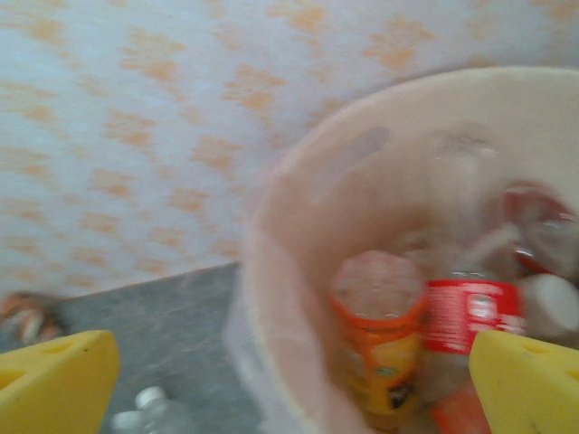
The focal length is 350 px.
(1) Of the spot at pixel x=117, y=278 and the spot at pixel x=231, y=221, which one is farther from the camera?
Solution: spot at pixel x=117, y=278
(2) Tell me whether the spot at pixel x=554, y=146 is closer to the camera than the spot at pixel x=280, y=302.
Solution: no
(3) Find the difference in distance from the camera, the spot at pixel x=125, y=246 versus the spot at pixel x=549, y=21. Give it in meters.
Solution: 0.235
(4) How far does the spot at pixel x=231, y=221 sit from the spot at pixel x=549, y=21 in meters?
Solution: 0.416
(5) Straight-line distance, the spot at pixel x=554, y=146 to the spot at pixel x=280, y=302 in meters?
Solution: 0.239
